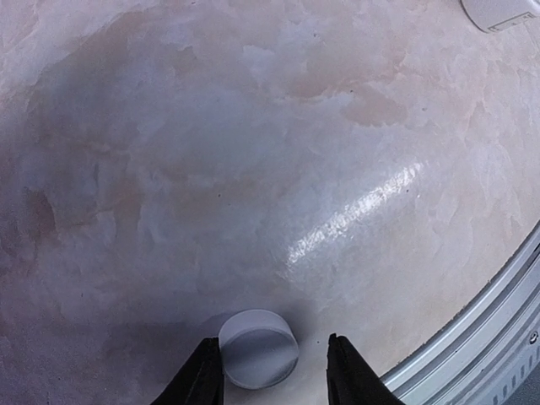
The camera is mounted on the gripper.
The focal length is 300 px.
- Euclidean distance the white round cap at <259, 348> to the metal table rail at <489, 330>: 141 mm
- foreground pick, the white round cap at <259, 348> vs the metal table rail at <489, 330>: the white round cap
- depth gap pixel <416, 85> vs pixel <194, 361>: 34 mm
